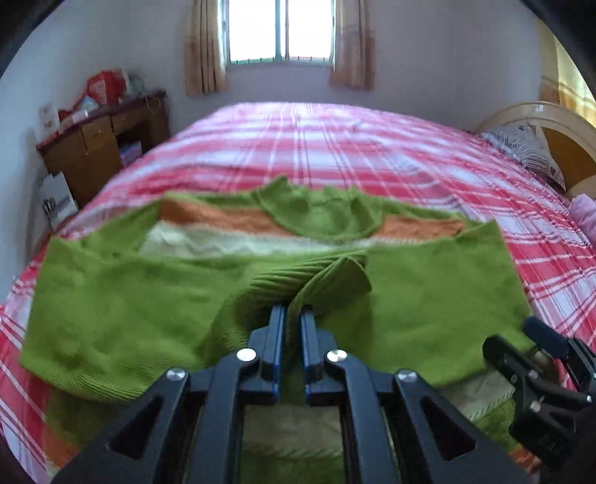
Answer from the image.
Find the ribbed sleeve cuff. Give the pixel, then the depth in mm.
<327, 279>, 115 millimeters

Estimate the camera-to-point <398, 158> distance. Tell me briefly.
Point <398, 158> appears at a camera distance of 385 millimeters.

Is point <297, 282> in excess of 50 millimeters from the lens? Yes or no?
Yes

